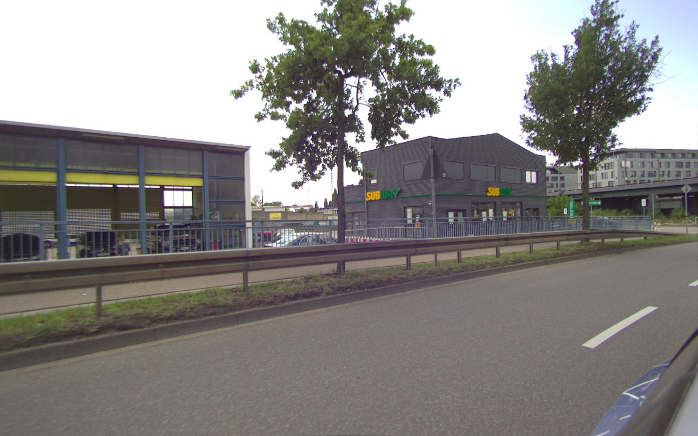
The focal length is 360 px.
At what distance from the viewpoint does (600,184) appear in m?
76.8

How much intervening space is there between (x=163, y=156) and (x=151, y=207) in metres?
10.4

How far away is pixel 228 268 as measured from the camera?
5316 millimetres

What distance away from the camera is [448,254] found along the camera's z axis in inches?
479

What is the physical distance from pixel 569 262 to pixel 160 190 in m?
27.2

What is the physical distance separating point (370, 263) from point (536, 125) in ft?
36.4

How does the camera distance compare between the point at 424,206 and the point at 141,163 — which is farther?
the point at 424,206

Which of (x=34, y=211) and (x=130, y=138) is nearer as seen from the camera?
(x=130, y=138)

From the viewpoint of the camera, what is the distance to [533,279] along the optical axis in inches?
318

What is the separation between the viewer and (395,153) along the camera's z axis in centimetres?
2773

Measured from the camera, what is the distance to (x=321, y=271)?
852cm

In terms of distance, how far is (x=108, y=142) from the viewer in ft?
56.2

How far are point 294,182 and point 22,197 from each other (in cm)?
2443

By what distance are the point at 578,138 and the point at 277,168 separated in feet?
36.6

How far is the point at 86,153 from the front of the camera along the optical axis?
1660 cm

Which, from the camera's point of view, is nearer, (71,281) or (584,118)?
(71,281)

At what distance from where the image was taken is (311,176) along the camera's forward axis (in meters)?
7.82

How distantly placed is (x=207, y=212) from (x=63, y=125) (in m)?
7.19

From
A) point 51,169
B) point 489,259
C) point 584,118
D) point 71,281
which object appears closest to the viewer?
point 71,281

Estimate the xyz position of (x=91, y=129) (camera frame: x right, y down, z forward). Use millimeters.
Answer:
(-11197, -3600, 15973)

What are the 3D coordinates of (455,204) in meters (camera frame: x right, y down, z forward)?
(8.17, -0.68, 26.57)

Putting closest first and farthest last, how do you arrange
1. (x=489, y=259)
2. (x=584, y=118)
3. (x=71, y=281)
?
1. (x=71, y=281)
2. (x=489, y=259)
3. (x=584, y=118)

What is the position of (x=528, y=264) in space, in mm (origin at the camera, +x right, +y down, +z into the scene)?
(5088, 1348, 10000)
